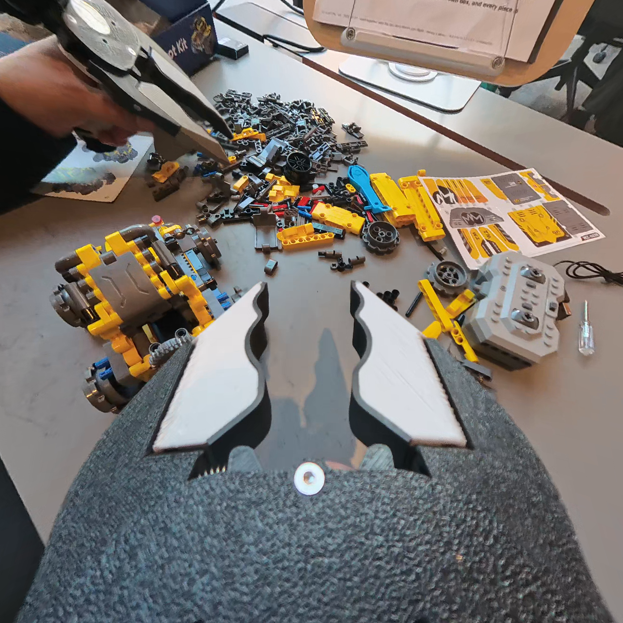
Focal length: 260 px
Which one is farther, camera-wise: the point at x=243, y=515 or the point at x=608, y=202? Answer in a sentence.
I'd go with the point at x=608, y=202.
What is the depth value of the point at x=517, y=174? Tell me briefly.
0.346 m from the camera.
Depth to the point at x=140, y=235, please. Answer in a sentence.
It's 0.157 m away.
